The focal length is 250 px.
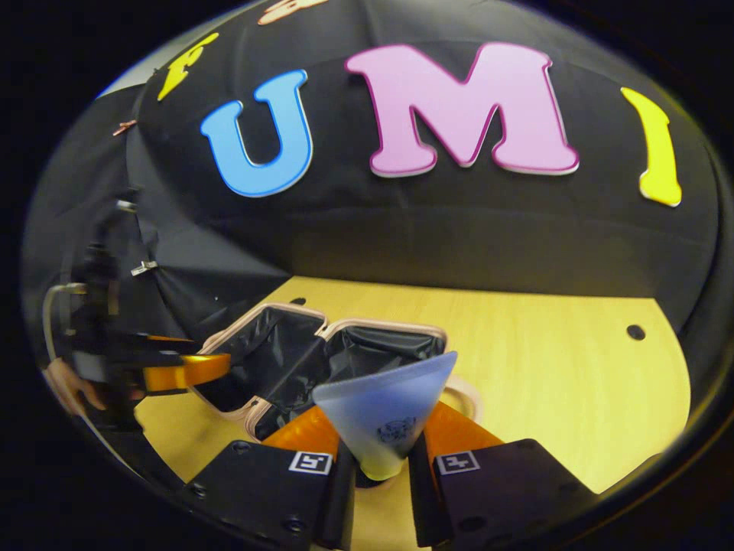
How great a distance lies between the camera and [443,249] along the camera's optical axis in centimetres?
47.7

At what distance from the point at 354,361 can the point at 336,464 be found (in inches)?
14.77

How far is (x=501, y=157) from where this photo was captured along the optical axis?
0.305 m

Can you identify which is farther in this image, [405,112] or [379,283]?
[379,283]

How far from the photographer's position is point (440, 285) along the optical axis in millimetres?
553

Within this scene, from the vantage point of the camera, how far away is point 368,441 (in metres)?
0.075

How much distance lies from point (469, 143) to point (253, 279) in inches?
27.67

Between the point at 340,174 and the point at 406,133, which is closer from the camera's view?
the point at 406,133

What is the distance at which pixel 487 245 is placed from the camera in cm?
42.9

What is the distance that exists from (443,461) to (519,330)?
0.445 meters

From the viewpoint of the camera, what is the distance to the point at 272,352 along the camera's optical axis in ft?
1.353

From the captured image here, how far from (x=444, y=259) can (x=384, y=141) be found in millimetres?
292

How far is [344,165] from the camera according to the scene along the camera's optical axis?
413 millimetres

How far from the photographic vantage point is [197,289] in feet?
2.156

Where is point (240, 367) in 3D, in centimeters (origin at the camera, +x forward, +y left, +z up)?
(38.6, 24.0, -19.2)

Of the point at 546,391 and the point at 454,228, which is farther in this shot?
the point at 454,228

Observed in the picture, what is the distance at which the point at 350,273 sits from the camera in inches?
24.93

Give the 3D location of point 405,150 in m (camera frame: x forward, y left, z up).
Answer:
(0.355, -0.061, 0.236)

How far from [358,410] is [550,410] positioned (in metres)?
0.360

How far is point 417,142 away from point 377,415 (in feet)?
1.342

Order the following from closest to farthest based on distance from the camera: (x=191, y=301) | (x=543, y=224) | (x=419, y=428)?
(x=419, y=428)
(x=543, y=224)
(x=191, y=301)

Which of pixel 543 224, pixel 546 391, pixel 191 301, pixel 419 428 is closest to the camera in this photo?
pixel 419 428

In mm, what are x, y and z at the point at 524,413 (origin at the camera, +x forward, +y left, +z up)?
(246, -225, -225)
